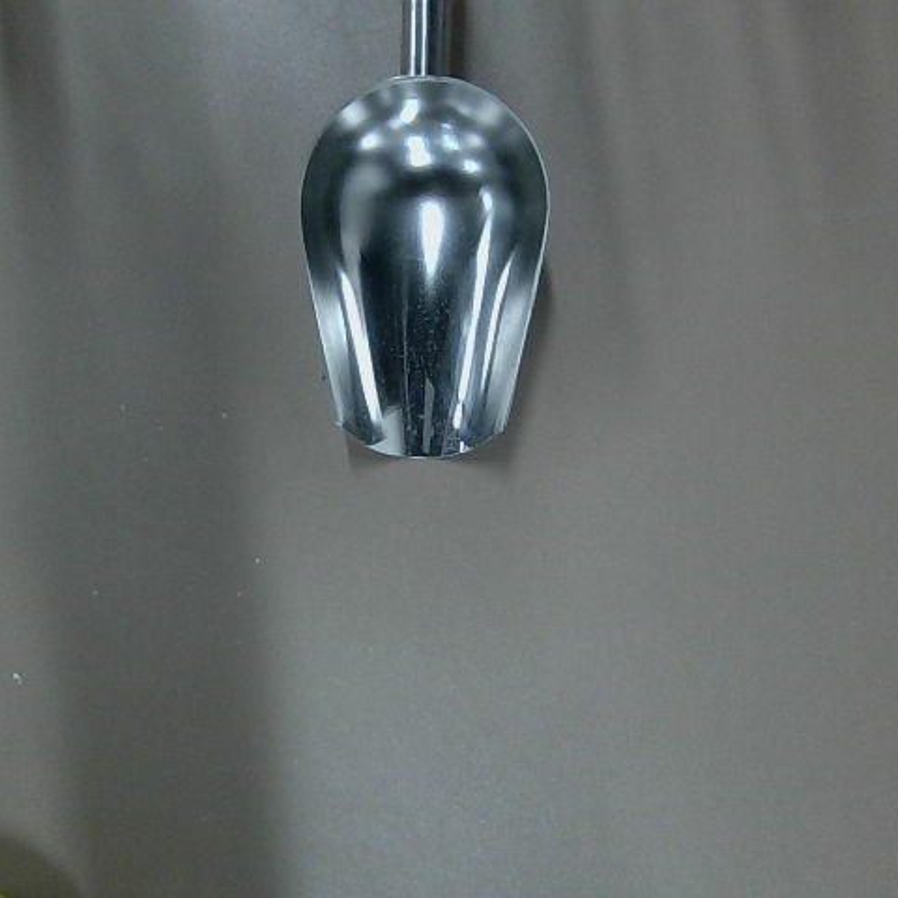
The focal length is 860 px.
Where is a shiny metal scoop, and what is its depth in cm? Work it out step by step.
Location: (423, 195)
Edges: (304, 228), (545, 228)
Apparent size = 545 - 304 = 241 px
True size ≈ 9.3 cm
Depth = focal length × true size / apparent size = 860 × 9.3 / 241 = 33.2 cm
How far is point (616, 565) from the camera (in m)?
0.37
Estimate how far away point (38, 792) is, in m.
0.37
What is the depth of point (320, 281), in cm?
33.7
